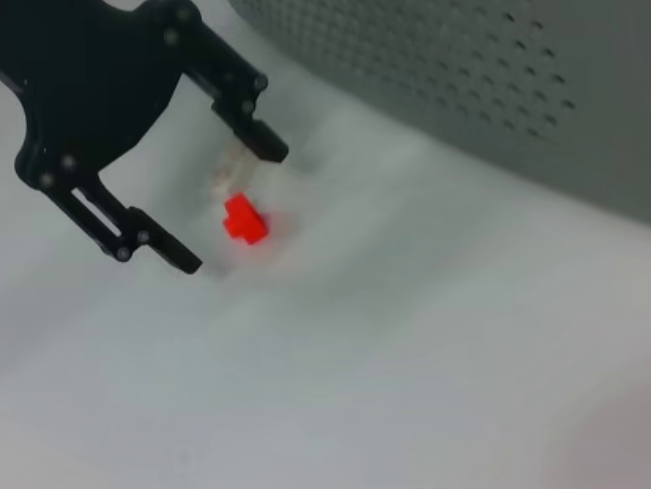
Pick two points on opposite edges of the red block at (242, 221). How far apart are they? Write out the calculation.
True size ≈ 2.4 cm
Edges: (225, 200), (259, 242)
Apparent size = √((259 - 225)² + (242 - 200)²) = 54 px
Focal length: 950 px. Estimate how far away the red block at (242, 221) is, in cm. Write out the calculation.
Distance = focal length · true size / apparent size = 950 · 2.4 / 54 = 42.2 cm
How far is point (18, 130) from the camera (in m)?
0.581
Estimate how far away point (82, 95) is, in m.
0.331
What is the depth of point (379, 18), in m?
0.329
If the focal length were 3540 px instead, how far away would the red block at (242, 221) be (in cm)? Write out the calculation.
Distance = focal length · true size / apparent size = 3540 · 2.4 / 54 = 157.3 cm
